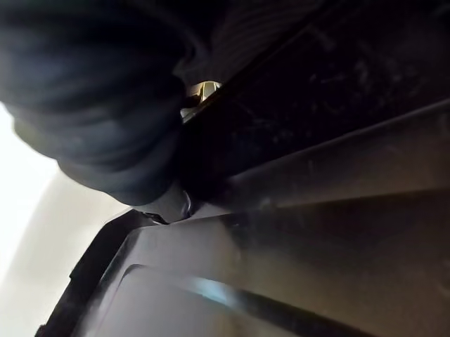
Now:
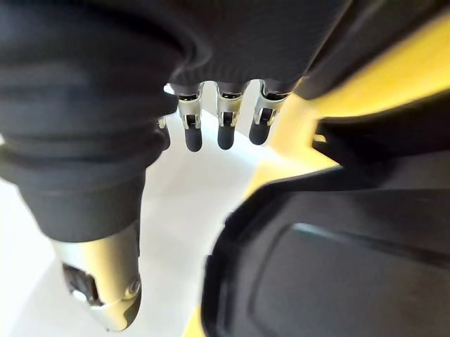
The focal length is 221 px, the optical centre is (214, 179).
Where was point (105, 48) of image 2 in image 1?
on the gripper
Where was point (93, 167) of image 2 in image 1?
moved
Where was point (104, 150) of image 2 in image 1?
on the gripper
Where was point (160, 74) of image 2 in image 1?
on the gripper
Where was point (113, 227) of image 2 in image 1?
on the gripper
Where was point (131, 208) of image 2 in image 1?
on the gripper
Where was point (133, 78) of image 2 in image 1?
on the gripper
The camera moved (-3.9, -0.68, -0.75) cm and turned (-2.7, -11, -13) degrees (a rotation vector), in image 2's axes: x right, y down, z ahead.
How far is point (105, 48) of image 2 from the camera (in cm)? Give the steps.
In image 1: it moves with the camera, so can't triangulate
Estimated depth ≈ 5.0 cm
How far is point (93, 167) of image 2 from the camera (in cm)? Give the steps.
In image 1: it moved, so can't triangulate
Estimated depth ≈ 6.8 cm
